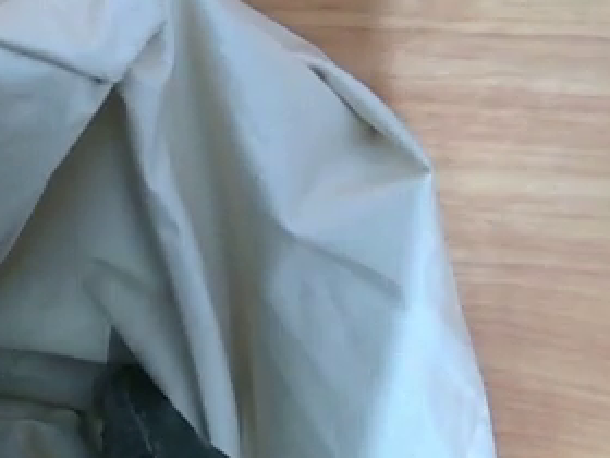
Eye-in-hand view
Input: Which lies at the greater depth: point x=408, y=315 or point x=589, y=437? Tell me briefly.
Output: Point x=589, y=437, I'd say.
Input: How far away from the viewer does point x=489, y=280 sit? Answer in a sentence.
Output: The depth is 0.142 metres.
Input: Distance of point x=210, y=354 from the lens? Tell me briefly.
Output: Around 0.124 metres.
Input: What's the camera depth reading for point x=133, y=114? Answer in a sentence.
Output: It's about 0.121 metres away.
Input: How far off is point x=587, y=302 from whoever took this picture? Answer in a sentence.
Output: Its depth is about 0.143 metres.
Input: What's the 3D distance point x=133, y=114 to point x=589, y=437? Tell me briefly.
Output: 0.083 metres
